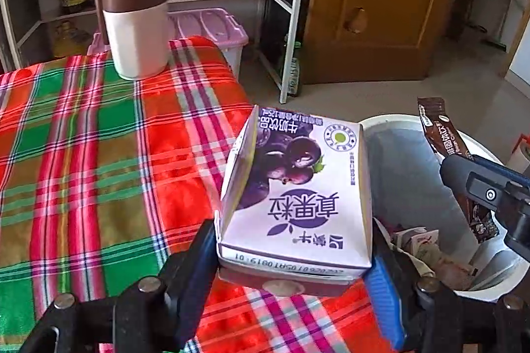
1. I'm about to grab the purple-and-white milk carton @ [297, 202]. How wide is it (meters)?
roughly 0.054 m
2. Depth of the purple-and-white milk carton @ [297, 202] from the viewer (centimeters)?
roughly 10.4 cm
